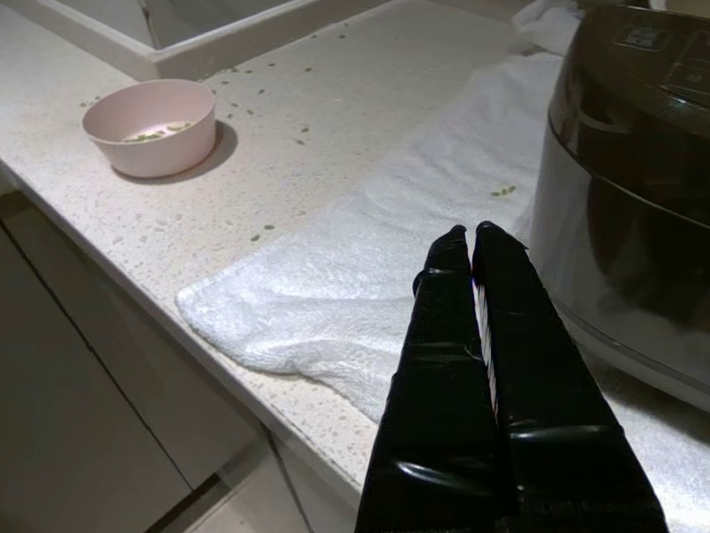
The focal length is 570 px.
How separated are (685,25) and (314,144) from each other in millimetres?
393

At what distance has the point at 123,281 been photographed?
0.49 metres

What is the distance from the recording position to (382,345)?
0.37m

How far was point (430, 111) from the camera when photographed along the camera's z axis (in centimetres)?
60.5

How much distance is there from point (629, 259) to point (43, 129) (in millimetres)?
624

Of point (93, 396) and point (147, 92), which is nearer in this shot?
point (147, 92)

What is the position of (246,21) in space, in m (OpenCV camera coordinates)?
(-0.130, -0.300, 0.720)

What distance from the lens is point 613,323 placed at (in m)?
0.27

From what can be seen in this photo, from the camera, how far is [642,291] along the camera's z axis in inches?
9.76

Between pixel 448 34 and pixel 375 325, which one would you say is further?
pixel 448 34

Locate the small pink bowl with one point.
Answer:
(148, 125)

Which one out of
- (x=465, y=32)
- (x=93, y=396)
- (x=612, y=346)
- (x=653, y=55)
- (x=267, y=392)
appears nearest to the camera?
(x=653, y=55)

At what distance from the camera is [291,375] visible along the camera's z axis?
15.19 inches

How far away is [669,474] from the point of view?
286 millimetres

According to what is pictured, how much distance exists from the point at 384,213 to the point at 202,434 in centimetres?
72.6

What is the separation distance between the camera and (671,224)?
8.62 inches

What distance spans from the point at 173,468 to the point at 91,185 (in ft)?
2.19

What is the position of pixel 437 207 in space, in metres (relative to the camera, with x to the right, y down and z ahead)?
(0.071, -0.050, 0.480)
